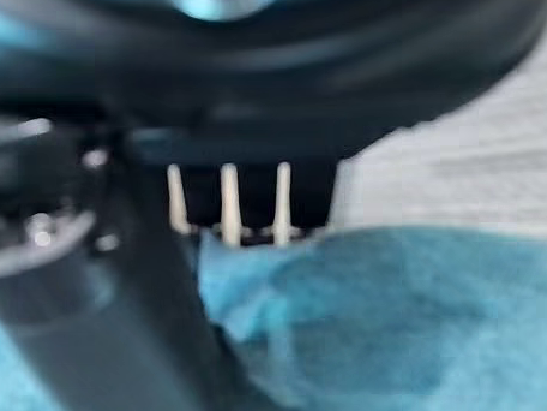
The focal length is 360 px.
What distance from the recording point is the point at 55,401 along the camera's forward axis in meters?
0.074

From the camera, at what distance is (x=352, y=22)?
0.161ft

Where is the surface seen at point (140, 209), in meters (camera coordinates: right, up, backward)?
(-0.025, -0.001, -0.066)

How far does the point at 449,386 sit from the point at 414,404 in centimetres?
1.2

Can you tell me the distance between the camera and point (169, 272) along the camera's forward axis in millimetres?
73

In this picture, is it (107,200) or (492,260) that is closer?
(107,200)

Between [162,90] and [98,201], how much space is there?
0.070 feet

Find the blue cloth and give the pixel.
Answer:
(442, 379)

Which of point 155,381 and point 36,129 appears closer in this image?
point 36,129

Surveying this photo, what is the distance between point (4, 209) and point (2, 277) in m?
0.013

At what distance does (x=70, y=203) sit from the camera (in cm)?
6.0

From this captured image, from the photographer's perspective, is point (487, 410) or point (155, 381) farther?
point (487, 410)

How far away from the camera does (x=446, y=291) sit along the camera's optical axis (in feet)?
0.412

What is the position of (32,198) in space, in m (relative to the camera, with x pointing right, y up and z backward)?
(-0.042, 0.001, -0.061)

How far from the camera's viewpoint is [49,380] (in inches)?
2.70

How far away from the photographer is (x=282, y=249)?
0.131 meters

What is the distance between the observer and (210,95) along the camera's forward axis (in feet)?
0.184

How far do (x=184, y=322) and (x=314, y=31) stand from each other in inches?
2.47
